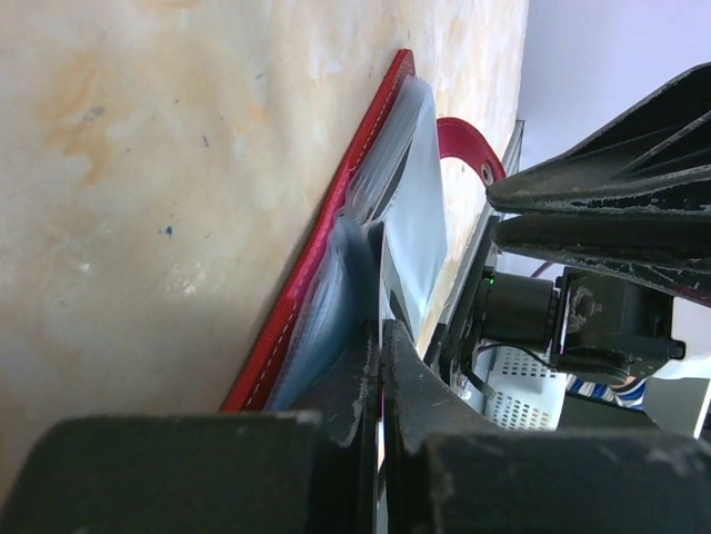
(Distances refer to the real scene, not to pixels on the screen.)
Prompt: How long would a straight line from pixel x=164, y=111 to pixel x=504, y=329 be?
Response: 35.8 cm

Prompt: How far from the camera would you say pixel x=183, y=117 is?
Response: 7.8 cm

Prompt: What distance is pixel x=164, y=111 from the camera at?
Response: 7.5 cm

